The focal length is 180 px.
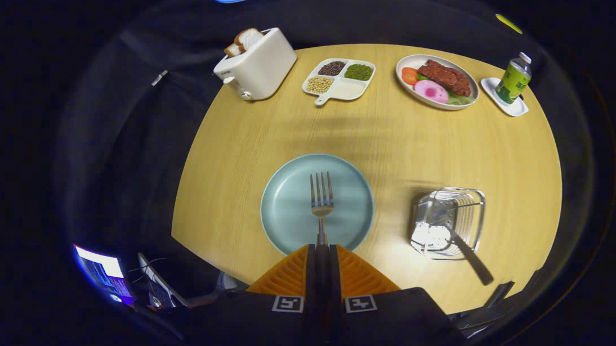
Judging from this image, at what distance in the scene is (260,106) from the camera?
466 mm

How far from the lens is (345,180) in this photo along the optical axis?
313 mm

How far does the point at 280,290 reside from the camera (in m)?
0.08

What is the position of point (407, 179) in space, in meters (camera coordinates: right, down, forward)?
(0.168, 0.012, 0.281)

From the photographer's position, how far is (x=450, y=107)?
262mm

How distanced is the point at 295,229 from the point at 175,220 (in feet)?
1.49

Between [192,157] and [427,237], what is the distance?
65.1cm

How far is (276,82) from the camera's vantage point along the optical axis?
0.44 m

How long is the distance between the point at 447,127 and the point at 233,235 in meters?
0.52

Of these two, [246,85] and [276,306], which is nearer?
[276,306]

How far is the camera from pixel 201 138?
52.7cm

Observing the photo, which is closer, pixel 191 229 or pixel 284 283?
pixel 284 283

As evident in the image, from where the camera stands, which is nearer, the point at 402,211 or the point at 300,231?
the point at 402,211

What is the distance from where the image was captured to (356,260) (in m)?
0.11

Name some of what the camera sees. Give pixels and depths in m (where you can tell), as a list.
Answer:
- pale blue plate (286, 207): 0.339 m
- green bottle (513, 79)
- round wooden table (398, 146): 0.303 m
- spoon (458, 241)
- white toaster (255, 64): 0.352 m
- wire cutlery holder (469, 202)

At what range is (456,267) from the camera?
0.631 ft

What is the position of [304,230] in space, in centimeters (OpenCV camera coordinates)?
(-0.7, 11.8, 31.7)

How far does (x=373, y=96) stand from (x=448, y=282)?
1.483ft
